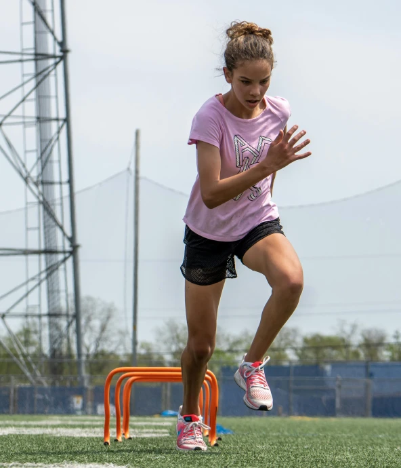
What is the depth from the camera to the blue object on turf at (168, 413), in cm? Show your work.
Edge pixels: (160, 413), (177, 413)
Physical size parallel to the image plane ≈ 30.8 cm
Size in pixels = 177 − 160 = 17 px
Focal length ≈ 1560 px
Depth = focal length × physical size / size in pixels = 1560 × 30.8 / 17 = 2826.4 cm
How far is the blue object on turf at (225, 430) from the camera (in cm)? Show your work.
Edge pixels: (216, 425), (232, 434)
Physical size parallel to the image plane ≈ 16.3 cm
Size in pixels = √((232 − 216)² + (434 − 425)²) = 18 px
Depth = focal length × physical size / size in pixels = 1560 × 16.3 / 18 = 1412.7 cm
